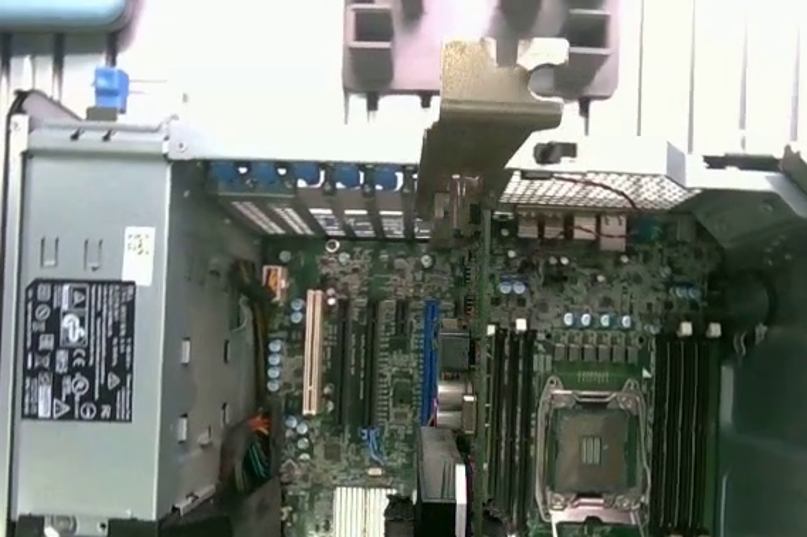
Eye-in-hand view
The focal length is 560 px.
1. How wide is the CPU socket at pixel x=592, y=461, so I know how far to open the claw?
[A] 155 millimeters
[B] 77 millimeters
B
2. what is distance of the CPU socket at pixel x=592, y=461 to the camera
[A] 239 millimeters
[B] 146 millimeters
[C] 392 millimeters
C
